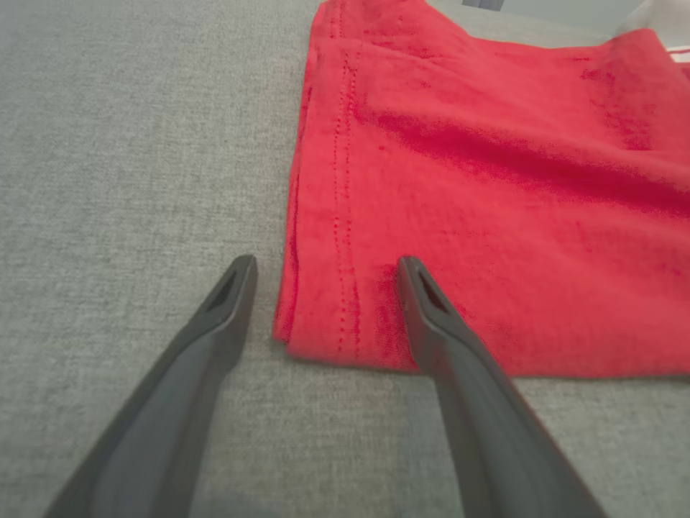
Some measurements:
Q1. Report the point-to-point distance between point 80,42 and point 231,250. I need it in centimeters.
A1. 15 cm

Q2. depth of point 208,147 relative to point 147,362, how much more
I need it in centimeters.
A2. 4 cm

Q3. i need the depth for point 347,217
I need it in centimeters.
A3. 12 cm

Q4. Tell me which of point 28,441 and point 182,218 sits nearer to the lens.
A4. point 28,441

Q5. Which one's further back, point 80,42 or point 231,250?
A5. point 80,42

